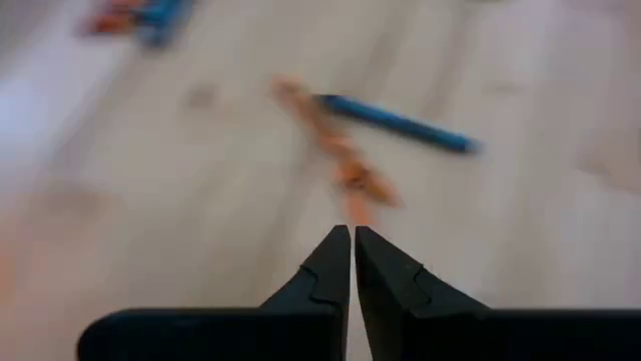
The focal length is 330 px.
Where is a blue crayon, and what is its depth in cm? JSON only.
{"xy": [344, 105], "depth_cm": 17.9}
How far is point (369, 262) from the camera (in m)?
0.083
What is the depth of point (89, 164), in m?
0.154
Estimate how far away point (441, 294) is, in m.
0.063
